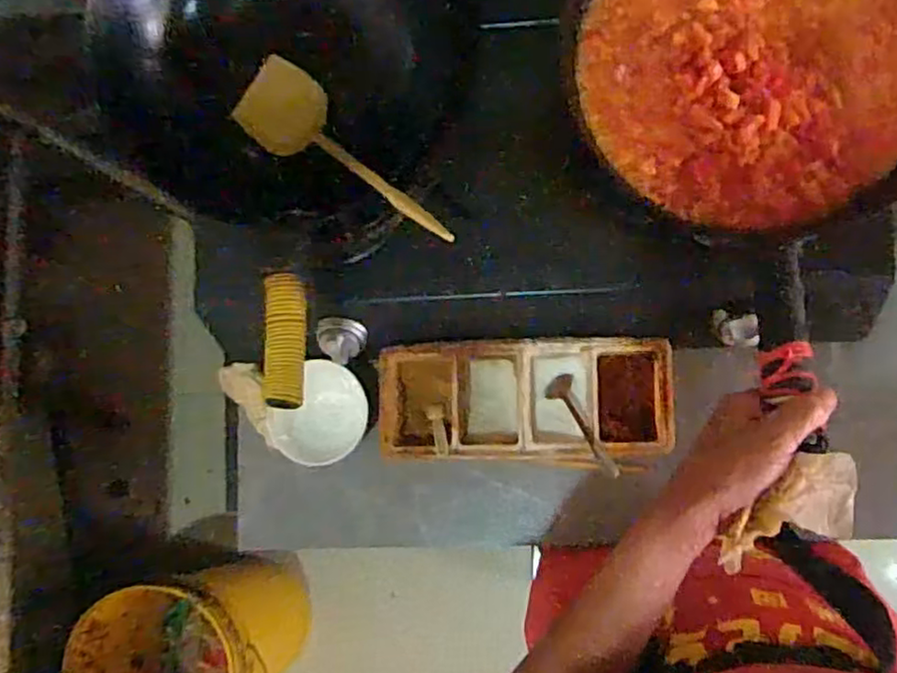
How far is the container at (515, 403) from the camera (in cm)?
73.3
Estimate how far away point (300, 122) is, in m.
0.604
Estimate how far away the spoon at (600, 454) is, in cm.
70.8
